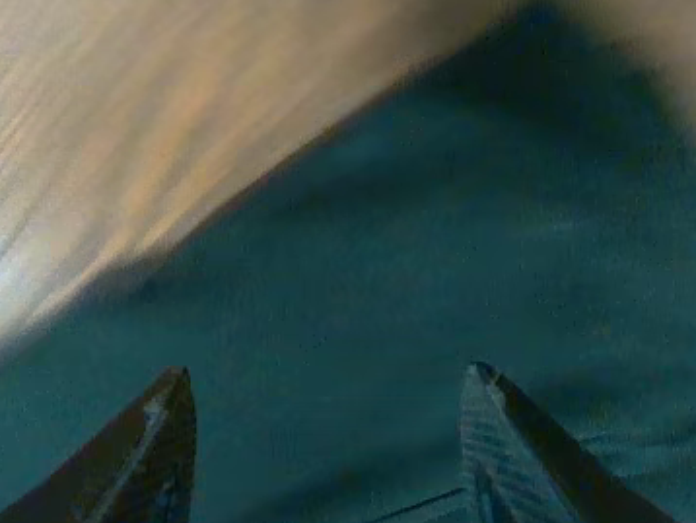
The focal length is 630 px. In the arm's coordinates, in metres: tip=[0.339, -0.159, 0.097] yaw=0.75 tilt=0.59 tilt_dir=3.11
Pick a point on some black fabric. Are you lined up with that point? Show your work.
Black fabric: at (500, 228)
Spot straight below the gripper: (477, 290)
Error right in the picture ≈ 0.007 m
Error up in the picture ≈ 0.019 m
Picture right, in the arm's axes = (cos(yaw), sin(yaw)) = (cos(0.75), sin(0.75)) = (0.732, 0.682)
Picture up, in the arm's axes = (-sin(yaw), cos(yaw)) = (-0.682, 0.732)
Move = error right × picture right + error up × picture up = 0.007 × (0.732, 0.682) + 0.019 × (-0.682, 0.732) = (-0.008, 0.019) m
Target = tip + move = (0.339, -0.159) + (-0.008, 0.019) = (0.331, -0.140) m
Length of the move = √((-0.008)² + 0.019²) = 0.021 m
Lined up (within 0.02 m)? 0.021 ≥ 0.02, so no
